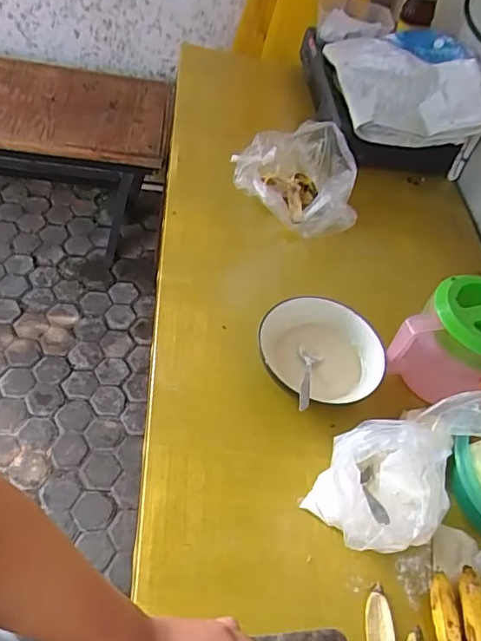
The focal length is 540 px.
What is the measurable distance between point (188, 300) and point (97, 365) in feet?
2.961

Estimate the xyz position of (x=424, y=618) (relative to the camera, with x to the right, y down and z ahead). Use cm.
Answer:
(20.0, 32.4, 59.0)

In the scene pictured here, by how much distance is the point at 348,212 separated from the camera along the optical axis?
37.19 inches

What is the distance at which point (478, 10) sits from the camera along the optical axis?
95.3 centimetres

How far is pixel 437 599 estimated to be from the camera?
0.583 metres

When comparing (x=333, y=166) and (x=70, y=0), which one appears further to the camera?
(x=70, y=0)

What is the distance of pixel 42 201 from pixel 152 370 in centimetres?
150.7

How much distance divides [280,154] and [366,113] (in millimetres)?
180

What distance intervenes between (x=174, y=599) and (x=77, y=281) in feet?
4.621

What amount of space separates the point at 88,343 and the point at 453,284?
4.001 feet

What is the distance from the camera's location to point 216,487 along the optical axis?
63.3cm

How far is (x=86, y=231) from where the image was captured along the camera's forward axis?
197.0 cm

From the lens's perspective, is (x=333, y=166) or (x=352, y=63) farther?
(x=352, y=63)

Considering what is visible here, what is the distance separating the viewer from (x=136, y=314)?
175.5 cm

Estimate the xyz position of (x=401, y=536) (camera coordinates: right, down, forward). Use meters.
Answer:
(0.161, 0.217, 0.544)

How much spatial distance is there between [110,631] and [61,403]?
3.850 ft

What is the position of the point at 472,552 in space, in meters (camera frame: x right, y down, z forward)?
(0.267, 0.267, 0.626)

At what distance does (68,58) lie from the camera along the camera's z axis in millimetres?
1681

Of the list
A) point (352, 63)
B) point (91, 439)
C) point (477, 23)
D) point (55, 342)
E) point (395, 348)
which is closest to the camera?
point (395, 348)

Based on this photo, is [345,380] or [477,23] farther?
[477,23]

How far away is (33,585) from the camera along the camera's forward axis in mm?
384

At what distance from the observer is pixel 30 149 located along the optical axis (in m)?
1.420

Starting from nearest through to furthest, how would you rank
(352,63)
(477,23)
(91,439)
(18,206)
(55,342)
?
(477,23), (352,63), (91,439), (55,342), (18,206)
